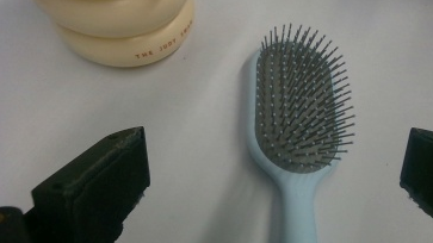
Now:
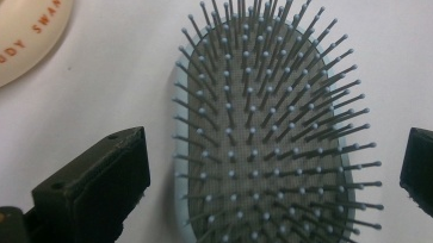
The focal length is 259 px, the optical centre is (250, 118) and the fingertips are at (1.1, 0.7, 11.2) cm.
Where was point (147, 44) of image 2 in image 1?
[229, 49]
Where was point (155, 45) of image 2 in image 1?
[235, 49]
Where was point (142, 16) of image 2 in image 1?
[227, 32]
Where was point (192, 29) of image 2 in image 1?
[263, 45]
